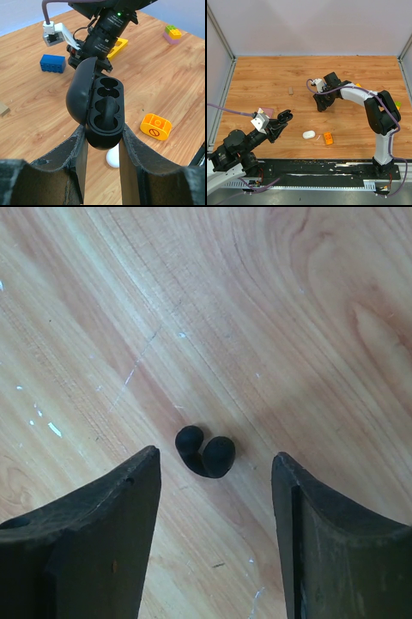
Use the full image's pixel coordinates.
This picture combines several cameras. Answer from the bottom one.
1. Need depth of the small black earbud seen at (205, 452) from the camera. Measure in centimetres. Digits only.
15.5
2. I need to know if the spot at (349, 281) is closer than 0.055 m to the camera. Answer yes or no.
No
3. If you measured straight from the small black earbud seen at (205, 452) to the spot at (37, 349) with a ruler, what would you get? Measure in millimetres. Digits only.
93
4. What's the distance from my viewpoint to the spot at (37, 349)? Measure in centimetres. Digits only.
17.6
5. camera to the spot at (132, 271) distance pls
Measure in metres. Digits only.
0.152
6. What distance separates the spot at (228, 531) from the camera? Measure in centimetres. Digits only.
17.5
